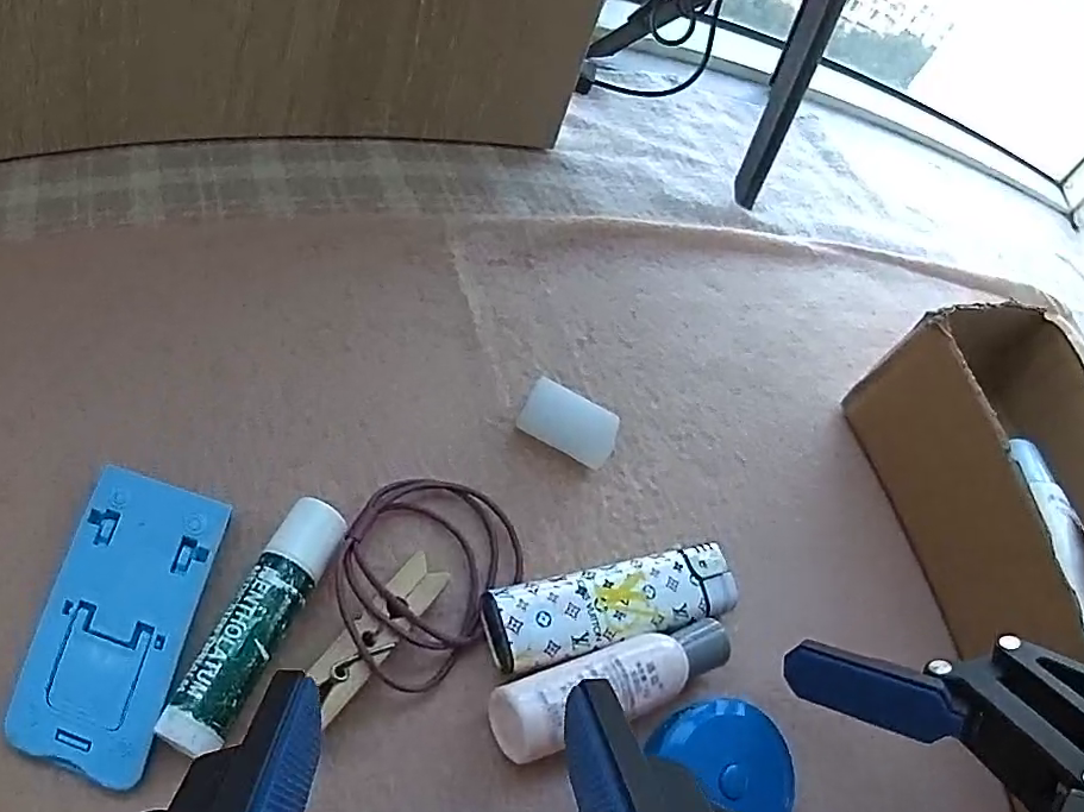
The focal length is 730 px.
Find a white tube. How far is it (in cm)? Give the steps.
Pixel: (566, 423)
Edges: (523, 399), (615, 449)
Apparent size = √((615 − 523)² + (449 − 399)²) = 105 px
Physical size ≈ 3.2 cm
Distance = focal length × physical size / apparent size = 730 × 3.2 / 105 = 22.2 cm
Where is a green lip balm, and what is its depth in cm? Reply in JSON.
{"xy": [255, 629], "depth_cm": 16.4}
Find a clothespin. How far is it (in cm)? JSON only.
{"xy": [376, 637], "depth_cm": 17.7}
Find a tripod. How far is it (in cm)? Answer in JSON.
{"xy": [796, 46], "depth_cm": 30.1}
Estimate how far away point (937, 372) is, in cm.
23.3
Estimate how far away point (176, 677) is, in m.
0.167
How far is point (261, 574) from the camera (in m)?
0.172
